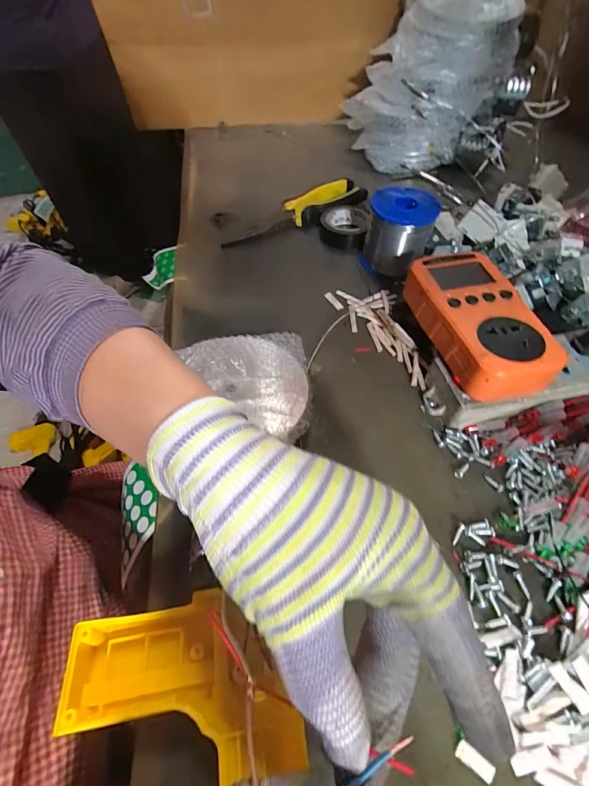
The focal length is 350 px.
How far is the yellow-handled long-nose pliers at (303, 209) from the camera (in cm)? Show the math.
Opposite edges: (221, 248), (361, 187)
Physical span across the view ≈ 18.4 cm
Span in the image = √((361 − 221)² + (248 − 187)²) = 153 px
Depth = focal length × physical span / span in the image = 350 × 18.4 / 153 = 42.1 cm
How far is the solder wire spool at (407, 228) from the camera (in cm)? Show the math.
Opposite edges: (401, 186), (401, 279)
Physical span across the view ≈ 9.6 cm
Span in the image = 279 − 186 = 93 px
Depth = focal length × physical span / span in the image = 350 × 9.6 / 93 = 36.1 cm
